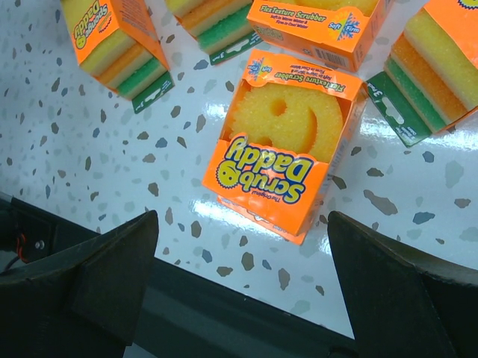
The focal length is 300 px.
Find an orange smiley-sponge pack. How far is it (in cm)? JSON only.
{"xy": [296, 110], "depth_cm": 24.3}
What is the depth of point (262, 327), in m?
0.290
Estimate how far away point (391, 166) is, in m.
0.245
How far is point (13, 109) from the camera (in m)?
0.500
